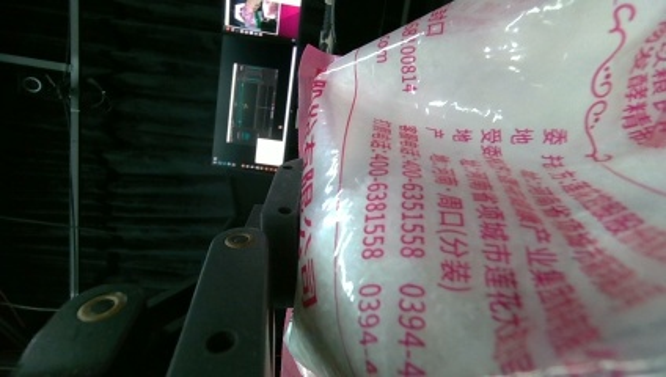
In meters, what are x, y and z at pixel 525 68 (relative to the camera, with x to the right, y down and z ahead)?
(0.065, -0.040, 0.113)

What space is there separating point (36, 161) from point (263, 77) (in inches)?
51.52

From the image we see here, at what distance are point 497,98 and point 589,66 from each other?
0.03 meters

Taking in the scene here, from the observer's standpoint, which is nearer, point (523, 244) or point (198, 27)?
point (523, 244)

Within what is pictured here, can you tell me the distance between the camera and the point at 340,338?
68 mm

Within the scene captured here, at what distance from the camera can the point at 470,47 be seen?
11.9cm

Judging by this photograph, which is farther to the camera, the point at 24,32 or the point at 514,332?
the point at 24,32

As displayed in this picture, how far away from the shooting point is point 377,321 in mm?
65

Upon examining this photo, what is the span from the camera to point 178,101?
1723mm

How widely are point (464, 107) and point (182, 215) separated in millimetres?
1947

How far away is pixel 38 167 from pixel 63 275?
0.64 metres

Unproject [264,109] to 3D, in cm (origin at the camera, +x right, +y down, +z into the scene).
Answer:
(-29.6, -34.9, 151.1)

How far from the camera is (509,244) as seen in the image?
0.244 ft

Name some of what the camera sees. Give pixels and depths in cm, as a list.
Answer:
- bag (487, 197): 8.6 cm

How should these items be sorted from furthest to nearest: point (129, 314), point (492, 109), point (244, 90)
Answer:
point (244, 90), point (492, 109), point (129, 314)

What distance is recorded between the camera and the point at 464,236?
7.4cm

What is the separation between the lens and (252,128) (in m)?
1.53

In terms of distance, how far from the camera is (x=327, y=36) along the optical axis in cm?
128.4
